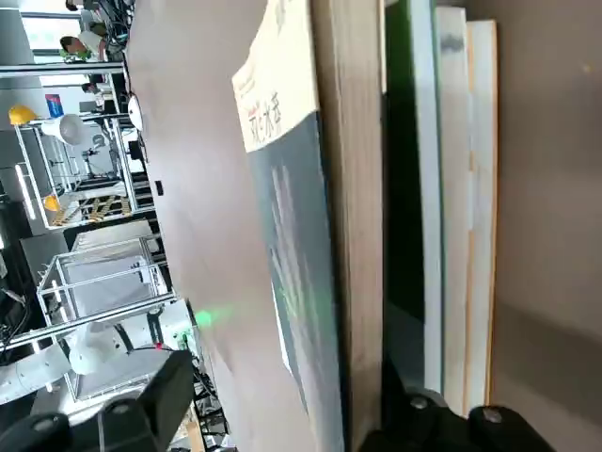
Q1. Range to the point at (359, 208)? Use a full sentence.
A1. Relative to the camera, the point at (359, 208) sits at a depth of 9.9 cm.

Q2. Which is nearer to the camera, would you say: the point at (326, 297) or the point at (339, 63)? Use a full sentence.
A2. Looking at the point at (326, 297) and the point at (339, 63), what sits nearer the lens is the point at (339, 63).

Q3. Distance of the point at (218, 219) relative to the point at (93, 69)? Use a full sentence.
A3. The actual distance between the point at (93, 69) and the point at (218, 219) is close to 147.9 cm.

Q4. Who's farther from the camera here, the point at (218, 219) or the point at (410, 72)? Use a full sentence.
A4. Between the point at (218, 219) and the point at (410, 72), the object deeper in the scene is the point at (218, 219).

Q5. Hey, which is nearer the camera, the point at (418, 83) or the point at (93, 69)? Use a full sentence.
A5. The nearer to the camera, of the point at (418, 83) and the point at (93, 69), is the point at (418, 83).

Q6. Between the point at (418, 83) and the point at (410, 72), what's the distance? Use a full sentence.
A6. The point at (418, 83) and the point at (410, 72) are 0.4 cm apart.

